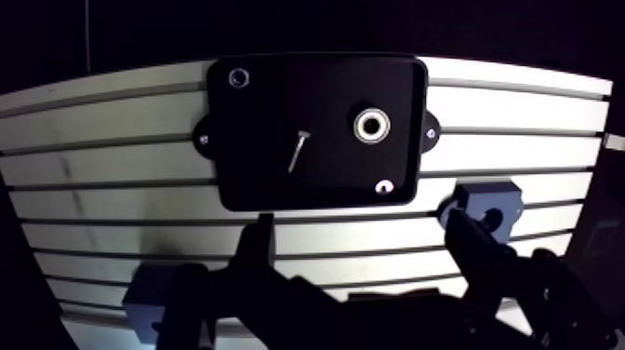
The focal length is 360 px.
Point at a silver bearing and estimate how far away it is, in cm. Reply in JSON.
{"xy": [372, 123], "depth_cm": 33.0}
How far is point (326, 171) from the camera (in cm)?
35.2
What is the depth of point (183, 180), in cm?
36.6
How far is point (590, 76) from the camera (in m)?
0.314
